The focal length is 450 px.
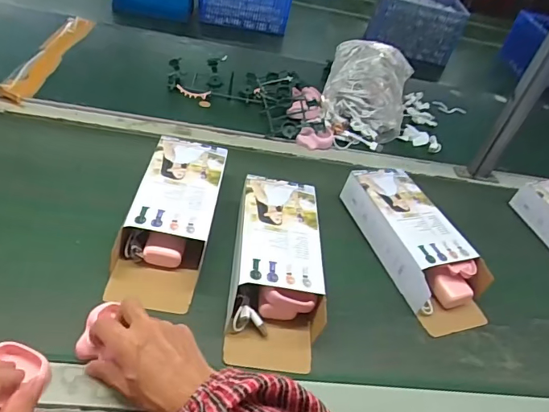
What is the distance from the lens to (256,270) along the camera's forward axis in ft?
1.613

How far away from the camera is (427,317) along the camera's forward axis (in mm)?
560

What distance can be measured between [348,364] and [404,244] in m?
0.167

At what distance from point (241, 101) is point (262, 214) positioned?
357 mm

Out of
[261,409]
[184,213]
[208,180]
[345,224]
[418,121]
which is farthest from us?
[418,121]

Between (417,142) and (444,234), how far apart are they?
1.041 ft

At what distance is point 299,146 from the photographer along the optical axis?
781 mm

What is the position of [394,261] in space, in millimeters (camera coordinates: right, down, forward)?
(157, 72, 587)

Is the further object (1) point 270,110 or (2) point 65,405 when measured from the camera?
(1) point 270,110

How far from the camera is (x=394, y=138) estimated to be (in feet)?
2.835

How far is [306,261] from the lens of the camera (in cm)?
52.0

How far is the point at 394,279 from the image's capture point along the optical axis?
23.02 inches

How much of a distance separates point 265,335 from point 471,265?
0.938 feet

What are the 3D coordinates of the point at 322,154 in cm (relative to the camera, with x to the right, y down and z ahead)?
(8.3, -8.8, 77.6)

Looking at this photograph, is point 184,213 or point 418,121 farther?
point 418,121

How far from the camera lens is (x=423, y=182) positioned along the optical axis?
1158 millimetres

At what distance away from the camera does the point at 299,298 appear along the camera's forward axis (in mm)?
492

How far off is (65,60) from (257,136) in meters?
0.380

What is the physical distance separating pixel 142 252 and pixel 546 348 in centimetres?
51.1

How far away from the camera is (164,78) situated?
842mm

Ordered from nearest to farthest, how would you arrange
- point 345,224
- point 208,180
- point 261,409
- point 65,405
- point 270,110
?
1. point 261,409
2. point 65,405
3. point 208,180
4. point 345,224
5. point 270,110

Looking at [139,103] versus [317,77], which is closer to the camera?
[139,103]

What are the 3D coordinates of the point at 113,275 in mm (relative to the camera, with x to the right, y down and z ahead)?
(-184, 80, 515)
